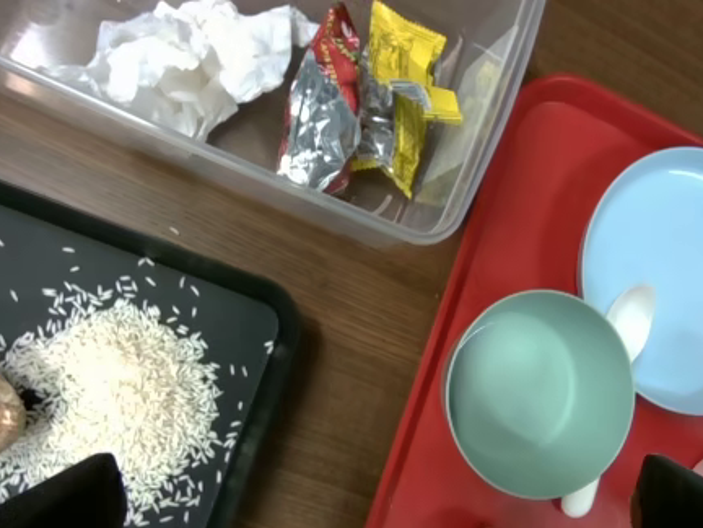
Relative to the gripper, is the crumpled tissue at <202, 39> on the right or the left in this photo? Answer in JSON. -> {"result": "left"}
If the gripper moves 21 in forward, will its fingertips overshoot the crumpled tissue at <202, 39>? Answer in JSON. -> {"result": true}
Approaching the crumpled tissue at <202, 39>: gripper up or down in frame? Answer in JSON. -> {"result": "up"}
